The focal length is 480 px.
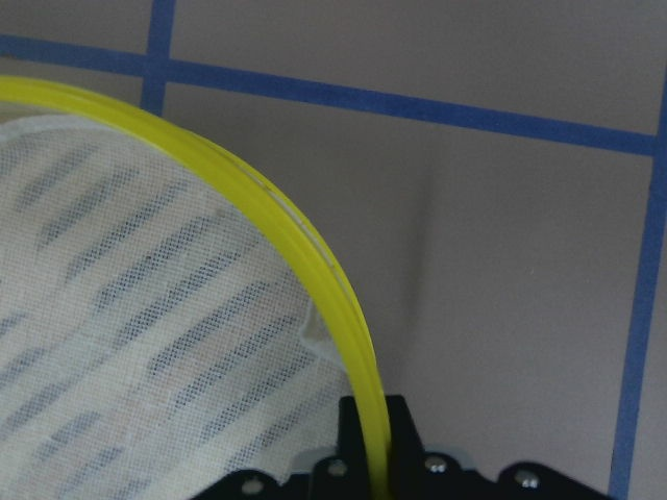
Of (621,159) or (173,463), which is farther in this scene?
(621,159)

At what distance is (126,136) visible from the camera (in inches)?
5.88

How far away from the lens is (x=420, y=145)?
8.48 inches

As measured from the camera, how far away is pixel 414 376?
217 mm

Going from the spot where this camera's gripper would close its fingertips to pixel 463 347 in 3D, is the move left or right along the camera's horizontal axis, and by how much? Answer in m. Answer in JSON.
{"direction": "right", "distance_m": 0.045}

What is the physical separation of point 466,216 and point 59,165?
16.0 centimetres

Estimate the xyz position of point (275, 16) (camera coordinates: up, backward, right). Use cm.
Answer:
(10.1, -21.1, -2.8)

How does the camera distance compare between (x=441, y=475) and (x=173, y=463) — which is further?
(x=173, y=463)

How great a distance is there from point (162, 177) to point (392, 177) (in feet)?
0.334

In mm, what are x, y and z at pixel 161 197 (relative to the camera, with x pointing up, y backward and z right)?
(16, -154, -57)

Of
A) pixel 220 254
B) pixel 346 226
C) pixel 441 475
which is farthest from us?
pixel 346 226

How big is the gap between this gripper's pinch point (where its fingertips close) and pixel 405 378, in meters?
0.060

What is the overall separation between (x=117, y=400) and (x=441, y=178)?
0.512ft

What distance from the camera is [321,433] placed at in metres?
0.156

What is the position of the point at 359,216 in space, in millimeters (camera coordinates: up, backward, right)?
(14, -214, 9)

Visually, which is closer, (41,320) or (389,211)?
(41,320)

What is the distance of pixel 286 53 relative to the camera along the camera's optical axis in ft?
0.695

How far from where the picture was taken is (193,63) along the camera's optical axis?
0.690 feet

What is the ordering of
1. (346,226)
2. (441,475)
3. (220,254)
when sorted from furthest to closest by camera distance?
(346,226) > (220,254) > (441,475)

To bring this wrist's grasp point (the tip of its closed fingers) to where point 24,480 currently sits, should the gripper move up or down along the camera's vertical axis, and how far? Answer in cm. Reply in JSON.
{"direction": "down", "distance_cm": 2.0}

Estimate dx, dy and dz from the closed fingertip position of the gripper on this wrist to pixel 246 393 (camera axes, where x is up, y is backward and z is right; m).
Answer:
(0.011, 0.000, -0.042)

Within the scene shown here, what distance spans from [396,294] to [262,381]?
0.080m

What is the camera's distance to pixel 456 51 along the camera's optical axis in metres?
0.215

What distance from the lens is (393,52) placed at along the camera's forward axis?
214 millimetres

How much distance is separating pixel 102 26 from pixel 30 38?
31 millimetres

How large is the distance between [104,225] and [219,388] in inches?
2.58

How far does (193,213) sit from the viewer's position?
154 millimetres
